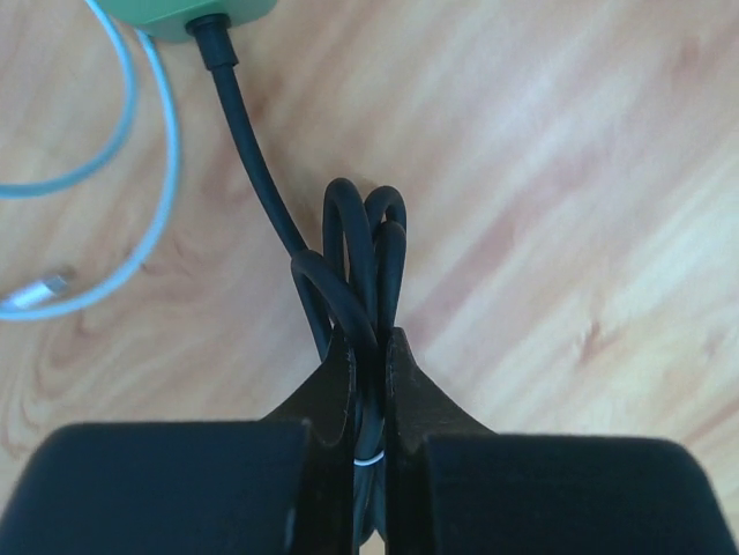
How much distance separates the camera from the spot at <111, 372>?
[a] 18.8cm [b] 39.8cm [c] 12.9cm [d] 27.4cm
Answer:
[a]
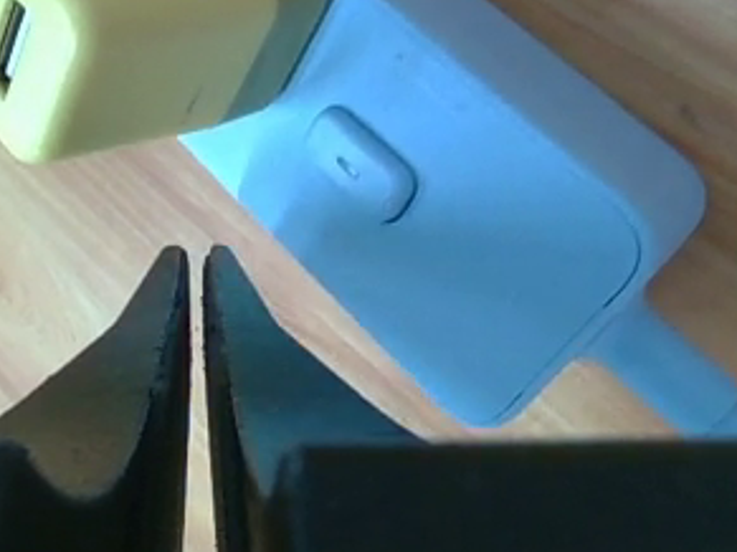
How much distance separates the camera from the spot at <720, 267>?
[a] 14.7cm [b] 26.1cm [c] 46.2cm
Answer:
[a]
